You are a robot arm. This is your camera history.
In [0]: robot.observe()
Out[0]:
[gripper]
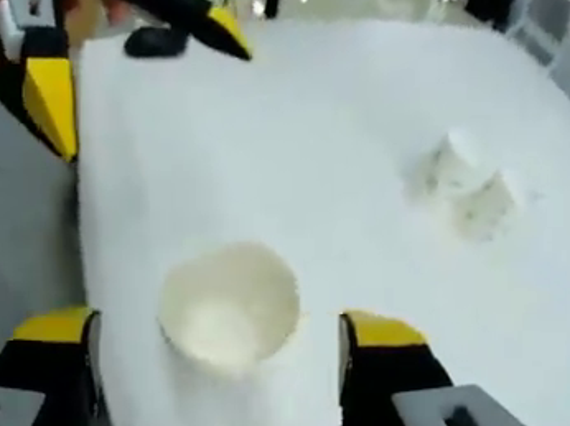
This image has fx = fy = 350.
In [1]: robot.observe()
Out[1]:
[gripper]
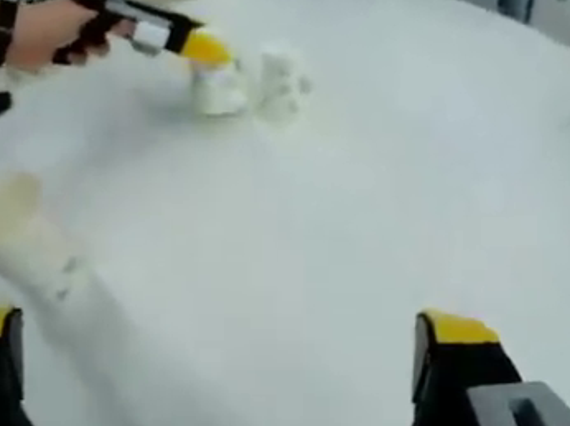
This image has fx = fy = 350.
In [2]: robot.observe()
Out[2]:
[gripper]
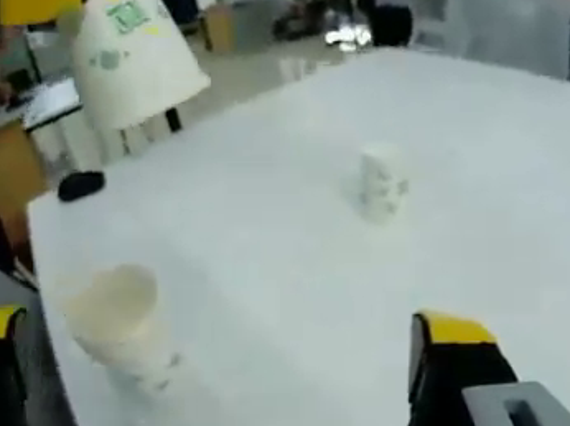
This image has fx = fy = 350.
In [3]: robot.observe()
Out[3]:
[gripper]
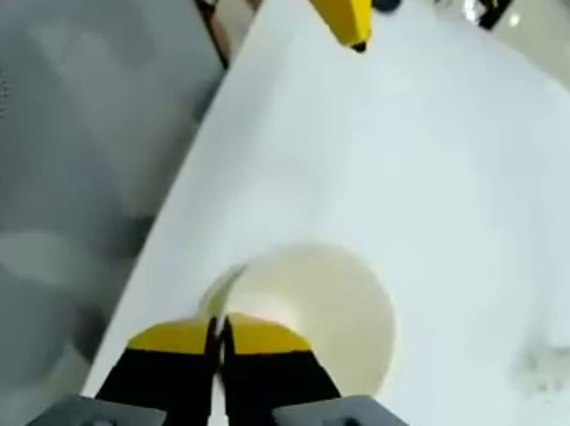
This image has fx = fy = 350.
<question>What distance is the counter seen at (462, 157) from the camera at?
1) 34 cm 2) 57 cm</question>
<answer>1) 34 cm</answer>
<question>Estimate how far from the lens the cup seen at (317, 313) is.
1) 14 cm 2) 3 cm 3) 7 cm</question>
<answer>1) 14 cm</answer>
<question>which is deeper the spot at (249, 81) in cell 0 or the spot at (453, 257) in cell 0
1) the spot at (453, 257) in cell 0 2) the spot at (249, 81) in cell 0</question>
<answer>2) the spot at (249, 81) in cell 0</answer>
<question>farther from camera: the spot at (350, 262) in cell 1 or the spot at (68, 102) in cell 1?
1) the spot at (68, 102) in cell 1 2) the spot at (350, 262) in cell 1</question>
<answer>1) the spot at (68, 102) in cell 1</answer>
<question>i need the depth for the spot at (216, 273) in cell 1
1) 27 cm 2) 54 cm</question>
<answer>1) 27 cm</answer>
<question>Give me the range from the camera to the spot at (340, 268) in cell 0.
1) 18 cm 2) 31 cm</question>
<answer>2) 31 cm</answer>
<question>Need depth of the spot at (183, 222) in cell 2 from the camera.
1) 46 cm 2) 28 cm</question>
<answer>1) 46 cm</answer>
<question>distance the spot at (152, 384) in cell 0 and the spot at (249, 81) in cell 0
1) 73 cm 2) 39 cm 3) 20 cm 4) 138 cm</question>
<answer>2) 39 cm</answer>
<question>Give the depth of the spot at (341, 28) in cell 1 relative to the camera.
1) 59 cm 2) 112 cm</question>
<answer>1) 59 cm</answer>
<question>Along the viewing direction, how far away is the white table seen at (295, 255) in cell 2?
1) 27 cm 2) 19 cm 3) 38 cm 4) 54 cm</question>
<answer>3) 38 cm</answer>
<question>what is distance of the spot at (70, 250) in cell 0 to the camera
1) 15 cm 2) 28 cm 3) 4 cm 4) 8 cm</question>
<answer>2) 28 cm</answer>
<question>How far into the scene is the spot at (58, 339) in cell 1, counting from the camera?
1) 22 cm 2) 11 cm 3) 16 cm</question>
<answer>1) 22 cm</answer>
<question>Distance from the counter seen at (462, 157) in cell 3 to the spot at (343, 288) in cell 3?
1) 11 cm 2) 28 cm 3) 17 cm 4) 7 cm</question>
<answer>2) 28 cm</answer>
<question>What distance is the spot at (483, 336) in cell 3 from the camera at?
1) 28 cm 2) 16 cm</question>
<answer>1) 28 cm</answer>
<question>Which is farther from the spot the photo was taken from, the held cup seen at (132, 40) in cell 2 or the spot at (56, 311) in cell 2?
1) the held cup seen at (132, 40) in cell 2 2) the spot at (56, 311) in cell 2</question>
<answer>2) the spot at (56, 311) in cell 2</answer>
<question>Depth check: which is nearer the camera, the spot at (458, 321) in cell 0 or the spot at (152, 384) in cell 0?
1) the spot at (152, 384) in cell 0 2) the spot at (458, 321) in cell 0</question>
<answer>1) the spot at (152, 384) in cell 0</answer>
